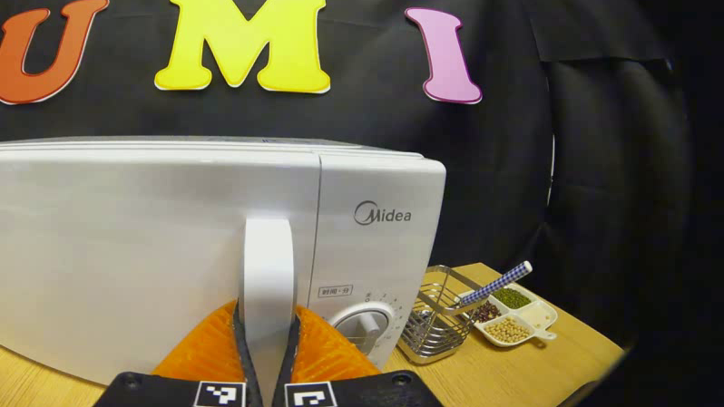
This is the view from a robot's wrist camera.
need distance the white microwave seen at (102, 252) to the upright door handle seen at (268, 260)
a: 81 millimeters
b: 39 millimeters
a

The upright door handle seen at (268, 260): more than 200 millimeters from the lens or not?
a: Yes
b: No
b

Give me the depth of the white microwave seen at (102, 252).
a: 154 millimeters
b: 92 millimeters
b

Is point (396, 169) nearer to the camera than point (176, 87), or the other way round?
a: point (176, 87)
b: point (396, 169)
b

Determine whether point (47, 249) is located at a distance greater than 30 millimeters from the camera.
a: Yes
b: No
a

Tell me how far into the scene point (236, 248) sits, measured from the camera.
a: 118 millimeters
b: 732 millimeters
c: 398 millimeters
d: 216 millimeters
a

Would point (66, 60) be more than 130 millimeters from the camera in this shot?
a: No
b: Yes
b

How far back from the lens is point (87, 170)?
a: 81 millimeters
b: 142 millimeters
a

